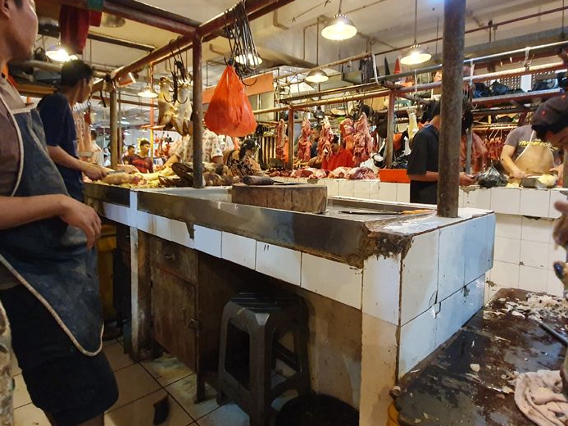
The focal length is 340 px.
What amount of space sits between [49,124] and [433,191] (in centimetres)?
349

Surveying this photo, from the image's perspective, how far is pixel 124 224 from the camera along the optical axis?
3.16 metres

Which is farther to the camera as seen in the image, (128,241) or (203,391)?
(128,241)

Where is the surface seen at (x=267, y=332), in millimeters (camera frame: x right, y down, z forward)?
(-105, 699, 2135)

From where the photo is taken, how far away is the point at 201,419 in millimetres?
2447

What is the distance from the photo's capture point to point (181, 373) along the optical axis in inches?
115

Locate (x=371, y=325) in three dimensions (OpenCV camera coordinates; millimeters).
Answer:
(330, 418, 1365)

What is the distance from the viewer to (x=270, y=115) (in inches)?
430

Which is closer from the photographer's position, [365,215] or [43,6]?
[365,215]

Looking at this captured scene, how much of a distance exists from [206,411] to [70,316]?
1.59m

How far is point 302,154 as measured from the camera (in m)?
8.17

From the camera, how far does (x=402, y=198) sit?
16.5 feet

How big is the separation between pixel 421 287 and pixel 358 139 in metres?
5.72

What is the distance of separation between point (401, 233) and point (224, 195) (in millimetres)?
2156

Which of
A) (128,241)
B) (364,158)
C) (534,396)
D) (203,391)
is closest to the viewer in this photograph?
(534,396)

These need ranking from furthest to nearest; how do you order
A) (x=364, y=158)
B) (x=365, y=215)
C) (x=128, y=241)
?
(x=364, y=158) > (x=128, y=241) > (x=365, y=215)

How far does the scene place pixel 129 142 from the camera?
954 inches

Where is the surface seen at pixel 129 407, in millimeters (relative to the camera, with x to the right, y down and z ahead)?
(-1096, 1354, 2531)

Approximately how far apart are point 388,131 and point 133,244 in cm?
405

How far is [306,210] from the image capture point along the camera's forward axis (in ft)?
7.15

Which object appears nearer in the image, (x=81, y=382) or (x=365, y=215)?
(x=81, y=382)

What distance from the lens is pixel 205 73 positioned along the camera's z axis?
10405 millimetres

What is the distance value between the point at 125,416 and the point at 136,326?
2.46 feet
